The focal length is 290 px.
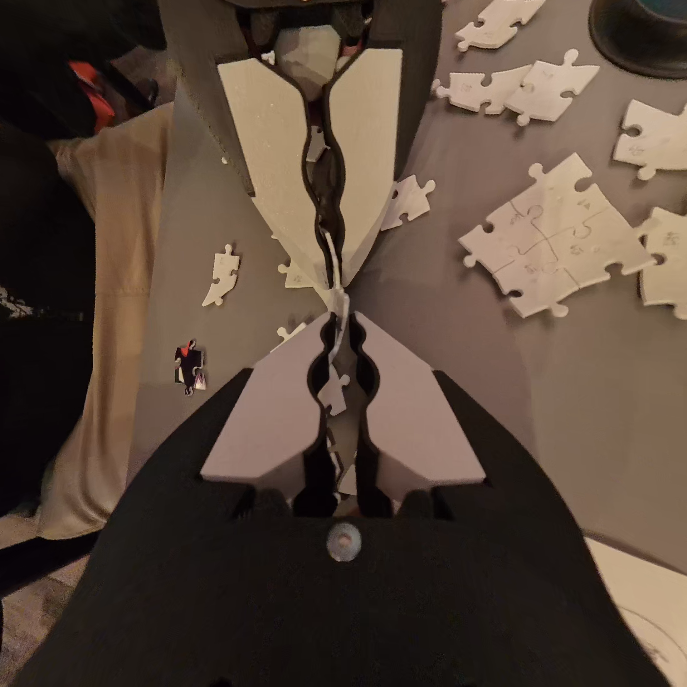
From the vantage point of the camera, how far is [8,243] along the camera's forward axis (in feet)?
0.697

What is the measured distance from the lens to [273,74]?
9.9cm

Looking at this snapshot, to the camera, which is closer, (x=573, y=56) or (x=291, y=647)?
(x=291, y=647)

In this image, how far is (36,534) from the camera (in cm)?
30.2

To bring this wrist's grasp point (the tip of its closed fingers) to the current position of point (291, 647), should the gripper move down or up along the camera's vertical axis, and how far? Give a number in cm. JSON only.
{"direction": "down", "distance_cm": 5.6}

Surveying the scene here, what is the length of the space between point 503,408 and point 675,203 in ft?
0.355

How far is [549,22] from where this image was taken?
0.490 ft

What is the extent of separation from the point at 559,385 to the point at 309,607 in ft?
0.421

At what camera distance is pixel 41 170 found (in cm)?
25.2

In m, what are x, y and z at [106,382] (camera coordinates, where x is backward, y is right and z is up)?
(-0.260, -0.214, -0.035)

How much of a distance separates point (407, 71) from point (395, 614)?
0.499 feet

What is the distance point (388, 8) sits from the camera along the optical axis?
0.312 ft

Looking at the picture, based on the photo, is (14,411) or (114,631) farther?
(14,411)

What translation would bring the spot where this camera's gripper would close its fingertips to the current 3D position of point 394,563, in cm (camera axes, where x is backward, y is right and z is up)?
(10.5, 0.8, -5.1)

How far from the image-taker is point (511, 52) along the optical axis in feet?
0.507

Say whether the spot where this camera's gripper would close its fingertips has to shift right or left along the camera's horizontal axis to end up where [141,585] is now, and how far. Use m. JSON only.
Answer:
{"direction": "left", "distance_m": 0.031}

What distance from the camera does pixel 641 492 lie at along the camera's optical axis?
10.8cm

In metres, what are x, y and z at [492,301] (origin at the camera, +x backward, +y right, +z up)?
(-0.139, 0.072, 0.020)

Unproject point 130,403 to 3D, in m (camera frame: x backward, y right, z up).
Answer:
(-0.257, -0.190, -0.054)

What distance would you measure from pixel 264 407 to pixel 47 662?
5.2 centimetres

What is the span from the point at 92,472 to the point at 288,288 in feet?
0.849

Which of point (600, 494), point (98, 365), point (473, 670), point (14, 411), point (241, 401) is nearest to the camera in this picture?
point (473, 670)

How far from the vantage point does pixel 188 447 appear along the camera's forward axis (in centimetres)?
6.9

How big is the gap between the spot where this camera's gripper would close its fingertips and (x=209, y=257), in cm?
13.2

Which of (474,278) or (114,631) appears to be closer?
(114,631)

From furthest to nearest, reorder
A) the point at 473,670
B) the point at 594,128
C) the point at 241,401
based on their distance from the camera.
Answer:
the point at 594,128, the point at 241,401, the point at 473,670

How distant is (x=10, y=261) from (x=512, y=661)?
13.18 inches
